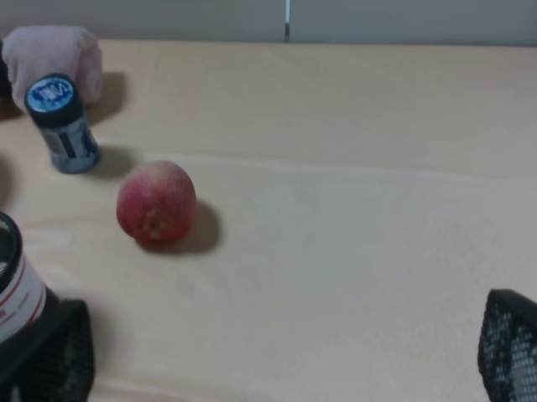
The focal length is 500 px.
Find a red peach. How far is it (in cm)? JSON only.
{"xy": [157, 202], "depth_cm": 41.4}
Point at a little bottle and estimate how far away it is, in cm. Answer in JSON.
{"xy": [61, 125], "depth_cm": 46.5}
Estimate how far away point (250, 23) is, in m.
0.669
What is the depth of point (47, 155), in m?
0.532
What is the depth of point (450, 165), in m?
0.517
